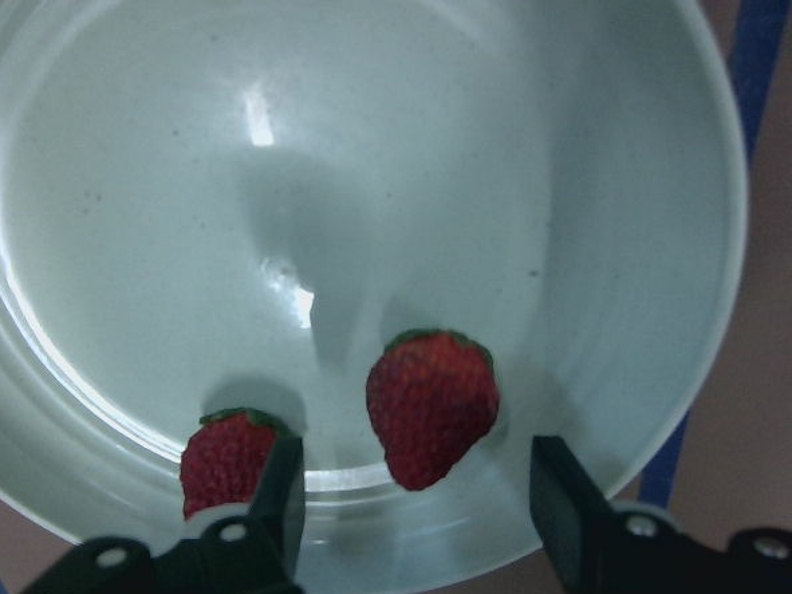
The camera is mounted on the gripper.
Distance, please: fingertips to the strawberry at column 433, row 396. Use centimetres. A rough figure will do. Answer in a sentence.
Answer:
The strawberry at column 433, row 396 is located 2 cm from the end effector's fingertips.
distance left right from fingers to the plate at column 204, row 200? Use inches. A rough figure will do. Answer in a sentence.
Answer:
Measured left/right from the fingertips, the plate at column 204, row 200 sits 2 in to the left.
